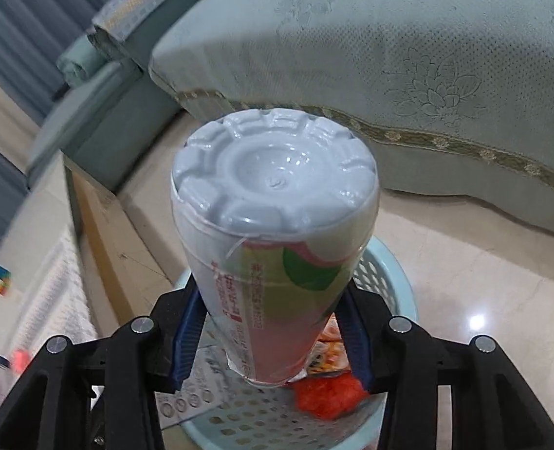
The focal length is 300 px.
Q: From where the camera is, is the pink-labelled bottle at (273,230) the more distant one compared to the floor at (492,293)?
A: no
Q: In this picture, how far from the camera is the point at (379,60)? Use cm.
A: 35 cm
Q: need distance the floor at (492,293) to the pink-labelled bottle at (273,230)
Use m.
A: 0.56 m
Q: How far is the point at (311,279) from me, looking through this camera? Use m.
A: 0.07 m
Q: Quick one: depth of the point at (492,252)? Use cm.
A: 47 cm
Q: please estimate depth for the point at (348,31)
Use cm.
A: 35 cm
